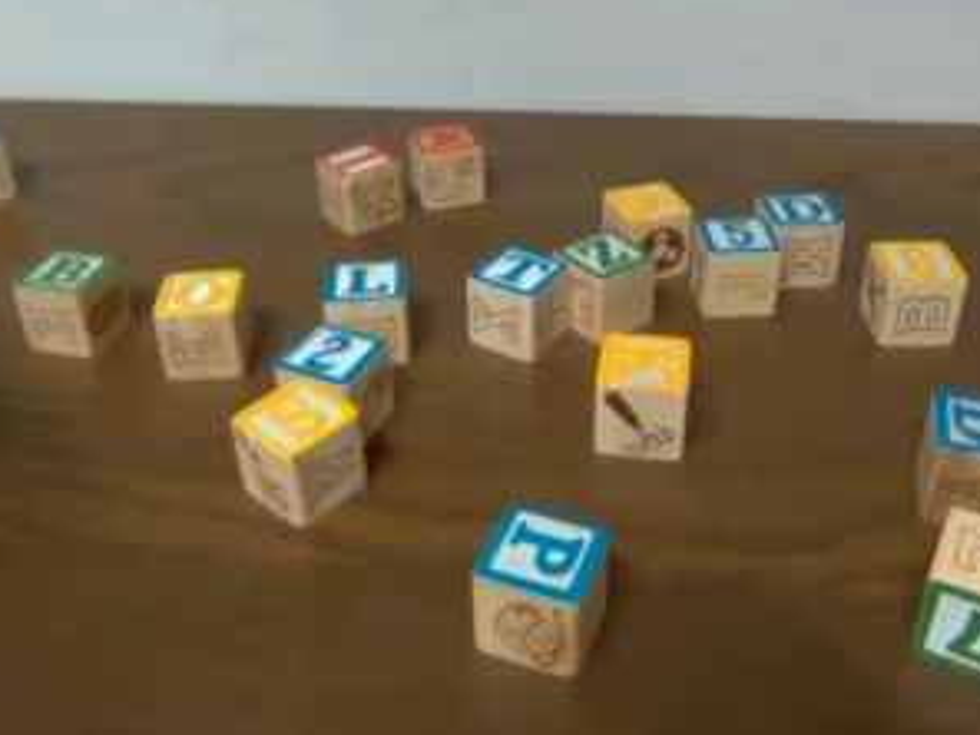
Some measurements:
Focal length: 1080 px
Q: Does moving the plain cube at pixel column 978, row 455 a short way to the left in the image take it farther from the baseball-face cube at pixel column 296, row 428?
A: no
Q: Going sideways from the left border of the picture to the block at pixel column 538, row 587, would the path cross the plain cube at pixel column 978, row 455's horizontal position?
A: no
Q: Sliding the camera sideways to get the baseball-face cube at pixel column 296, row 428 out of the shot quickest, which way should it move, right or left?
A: right
